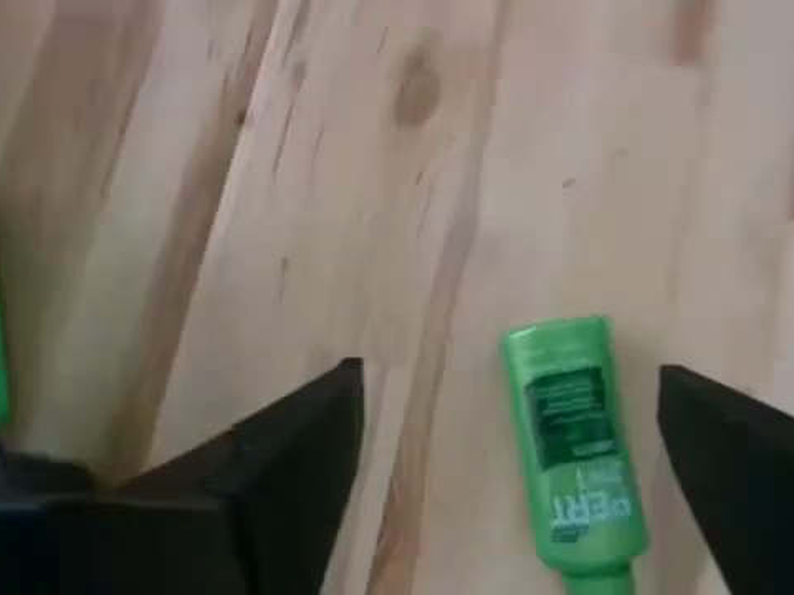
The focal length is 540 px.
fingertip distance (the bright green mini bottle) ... 3 inches
